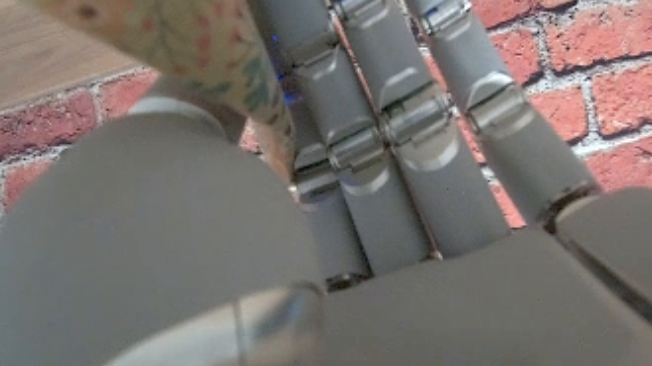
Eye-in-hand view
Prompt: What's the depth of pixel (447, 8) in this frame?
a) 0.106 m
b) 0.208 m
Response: a

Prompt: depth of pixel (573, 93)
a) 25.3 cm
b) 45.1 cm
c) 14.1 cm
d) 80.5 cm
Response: b

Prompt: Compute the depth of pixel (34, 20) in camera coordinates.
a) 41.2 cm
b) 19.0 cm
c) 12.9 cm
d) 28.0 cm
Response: a

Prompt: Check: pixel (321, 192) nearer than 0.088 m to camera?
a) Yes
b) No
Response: b

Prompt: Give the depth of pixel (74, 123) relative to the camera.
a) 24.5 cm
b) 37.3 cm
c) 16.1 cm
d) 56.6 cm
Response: d

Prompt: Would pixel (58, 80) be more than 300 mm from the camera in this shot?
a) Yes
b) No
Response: a

